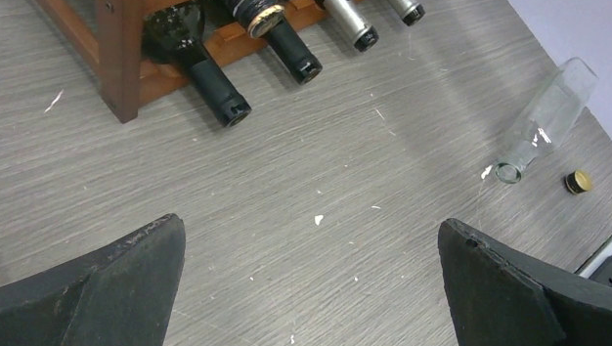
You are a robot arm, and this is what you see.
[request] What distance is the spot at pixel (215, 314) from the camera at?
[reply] The spot at pixel (215, 314) sits about 322 millimetres away.
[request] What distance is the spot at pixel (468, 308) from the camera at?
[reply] The spot at pixel (468, 308) sits about 117 millimetres away.
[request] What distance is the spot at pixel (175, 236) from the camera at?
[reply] The spot at pixel (175, 236) sits about 140 millimetres away.
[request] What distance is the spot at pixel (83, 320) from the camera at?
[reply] The spot at pixel (83, 320) sits about 87 millimetres away.
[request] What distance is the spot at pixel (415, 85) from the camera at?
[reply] The spot at pixel (415, 85) sits about 511 millimetres away.
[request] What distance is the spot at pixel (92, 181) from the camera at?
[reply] The spot at pixel (92, 181) sits about 330 millimetres away.
